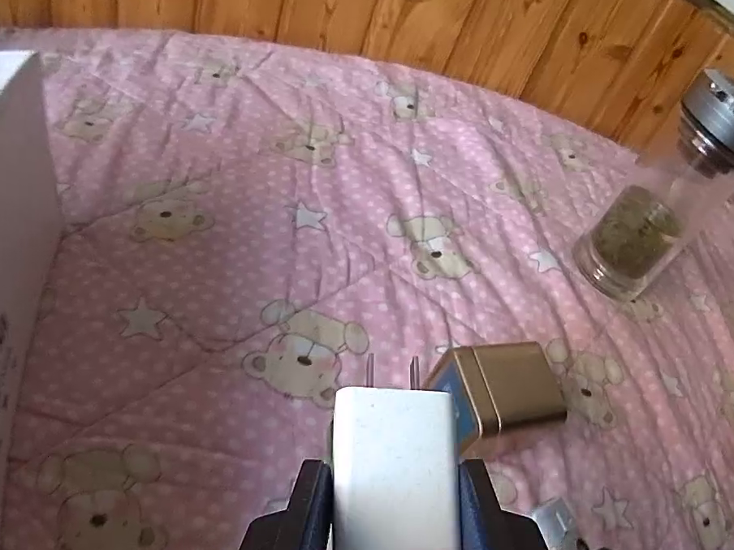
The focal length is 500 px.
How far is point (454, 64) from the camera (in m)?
0.468
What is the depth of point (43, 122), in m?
0.188
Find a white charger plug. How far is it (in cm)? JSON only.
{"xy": [393, 438], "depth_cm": 11.7}
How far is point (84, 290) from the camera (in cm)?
23.6
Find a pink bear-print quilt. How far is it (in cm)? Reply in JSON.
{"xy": [275, 215], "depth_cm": 30.3}
